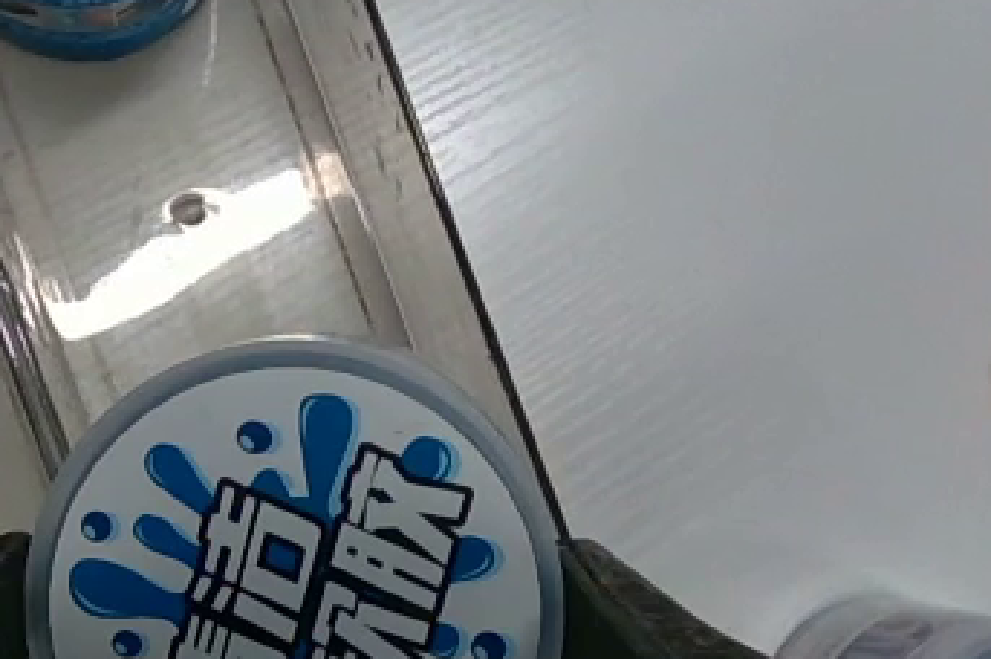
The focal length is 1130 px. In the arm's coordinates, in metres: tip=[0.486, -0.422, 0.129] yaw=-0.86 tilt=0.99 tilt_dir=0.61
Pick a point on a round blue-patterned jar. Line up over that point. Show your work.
Round blue-patterned jar: at (299, 602)
Where the gripper would land: (299, 559)
Offset right in the image ≈ -0.002 m
Offset up in the image ≈ -0.005 m
Image right, in the arm's axes = (cos(yaw), sin(yaw)) = (cos(-0.86), sin(-0.86)) = (0.652, -0.758)
Image up, in the arm's axes = (-sin(yaw), cos(yaw)) = (0.758, 0.652)
Move = offset right * image right + offset up * image up = -0.002 * (0.652, -0.758) + (-0.005) * (0.758, 0.652) = (-0.005, -0.002) m
Target = tip + move = (0.486, -0.422) + (-0.005, -0.002) = (0.481, -0.424) m
Distance to move = sqrt((-0.005)^2 + (-0.002)^2) = 0.005 m
Lined up before the move (within 0.02 m)? 0.005 < 0.02, so yes
